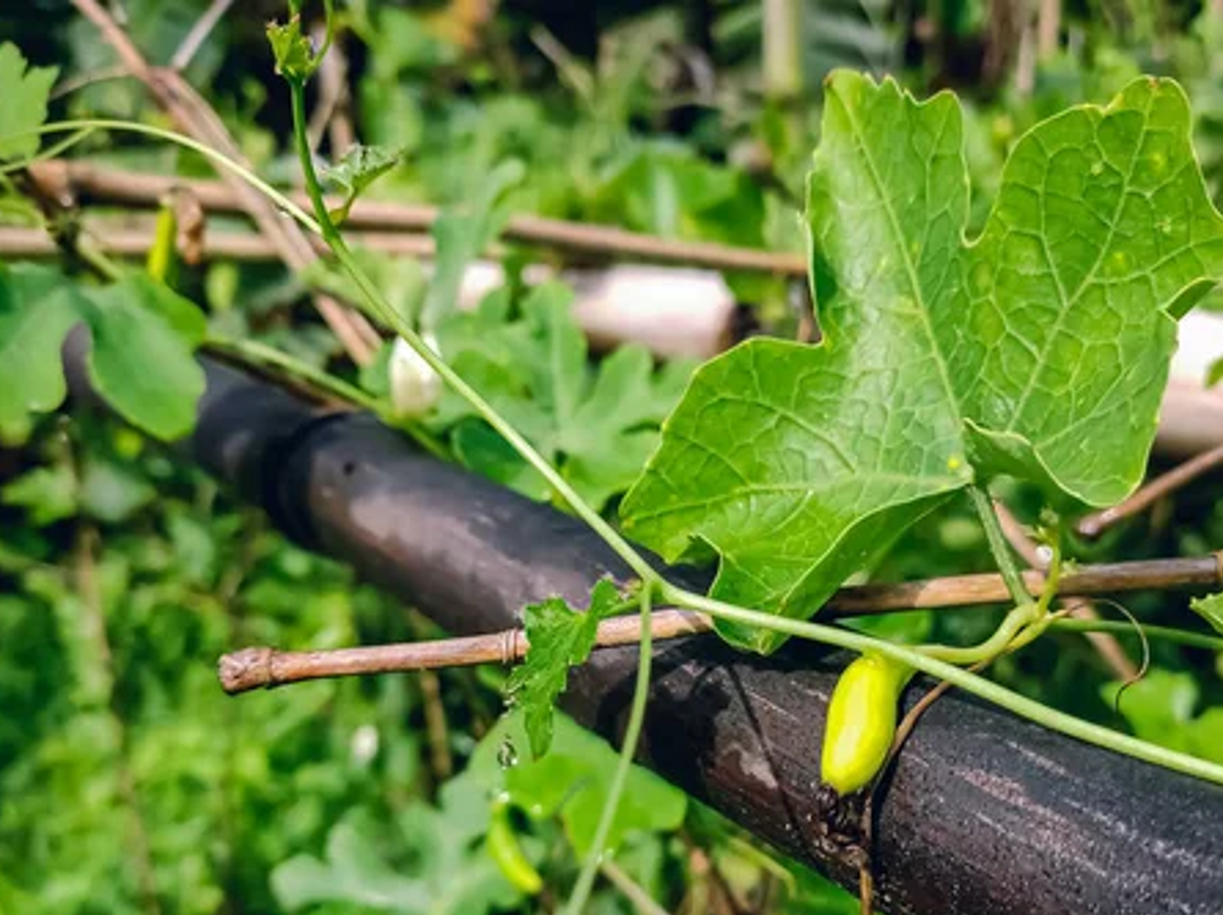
### need width of the small unripe gourd at (861,721)
(in mm) No need to be exact.
9 millimeters.

### The small unripe gourd at (861,721): how long? (in mm) No need to be exact.
18 millimeters.

### What's the biggest dimension of the green leaf at (944,342)?
(A) 95 millimeters
(B) 61 millimeters
(C) 39 millimeters
(D) 148 millimeters
A

### how far between the small unripe gourd at (861,721) and the thin brown stick at (836,608)
(A) 93 millimeters
(B) 23 millimeters
(C) 46 millimeters
(D) 188 millimeters
C

